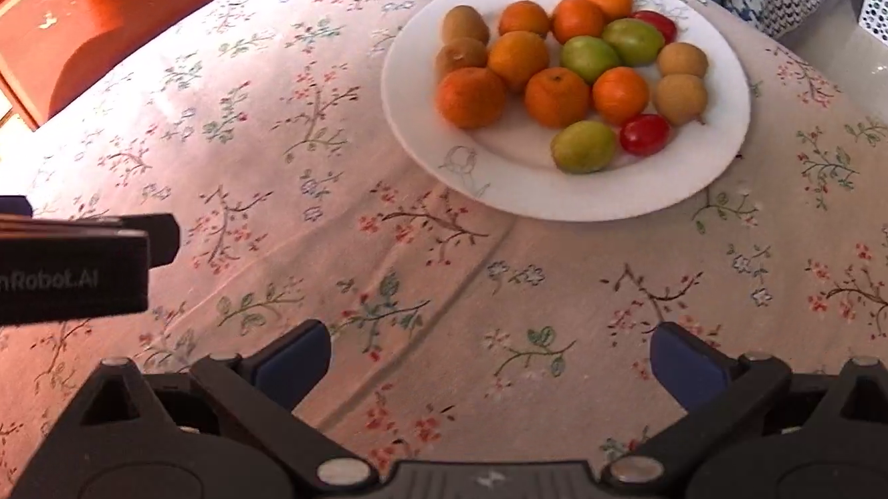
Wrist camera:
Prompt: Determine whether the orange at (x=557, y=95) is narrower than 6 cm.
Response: yes

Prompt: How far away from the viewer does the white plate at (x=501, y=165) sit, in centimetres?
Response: I'd say 23.3 cm.

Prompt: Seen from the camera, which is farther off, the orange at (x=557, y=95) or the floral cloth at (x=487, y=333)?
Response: I'd go with the orange.

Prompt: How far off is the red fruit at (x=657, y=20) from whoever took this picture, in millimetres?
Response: I'd estimate 268 mm.

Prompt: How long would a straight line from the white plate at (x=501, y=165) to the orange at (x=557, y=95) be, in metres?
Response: Around 0.043 m, point to point.

